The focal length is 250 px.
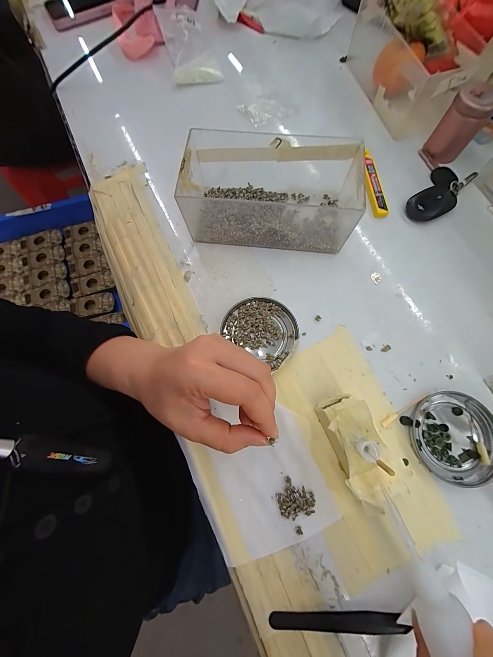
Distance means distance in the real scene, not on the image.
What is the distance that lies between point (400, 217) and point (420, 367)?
185 millimetres

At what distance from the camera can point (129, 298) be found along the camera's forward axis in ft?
0.922

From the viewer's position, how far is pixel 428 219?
0.992ft

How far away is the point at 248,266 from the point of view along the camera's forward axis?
29.1 cm

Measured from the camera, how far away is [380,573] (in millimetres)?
208

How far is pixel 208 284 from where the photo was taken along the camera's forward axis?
28.7 centimetres

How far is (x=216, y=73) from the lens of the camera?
0.379 metres

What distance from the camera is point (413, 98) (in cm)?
30.3

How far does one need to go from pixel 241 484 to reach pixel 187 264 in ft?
0.773

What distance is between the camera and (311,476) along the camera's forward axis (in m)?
0.227

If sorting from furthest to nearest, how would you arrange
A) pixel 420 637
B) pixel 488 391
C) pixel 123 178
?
pixel 123 178, pixel 488 391, pixel 420 637

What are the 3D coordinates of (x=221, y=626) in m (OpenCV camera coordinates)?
(-0.082, 0.964, 0.810)

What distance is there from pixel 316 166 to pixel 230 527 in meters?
0.372

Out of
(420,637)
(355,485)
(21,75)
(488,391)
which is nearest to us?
(420,637)

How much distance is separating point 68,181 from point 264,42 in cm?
106.7

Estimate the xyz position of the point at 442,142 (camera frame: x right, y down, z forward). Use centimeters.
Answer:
(24.5, -23.3, 31.3)

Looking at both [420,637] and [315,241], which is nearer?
[420,637]

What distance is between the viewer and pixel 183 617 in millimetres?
833

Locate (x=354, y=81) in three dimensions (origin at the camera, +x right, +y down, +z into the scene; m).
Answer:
(0.164, -0.375, 0.380)

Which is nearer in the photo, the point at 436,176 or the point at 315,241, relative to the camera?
the point at 315,241

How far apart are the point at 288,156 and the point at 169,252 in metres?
0.171

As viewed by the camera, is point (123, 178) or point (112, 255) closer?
point (112, 255)

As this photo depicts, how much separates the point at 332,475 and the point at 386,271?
0.730 ft
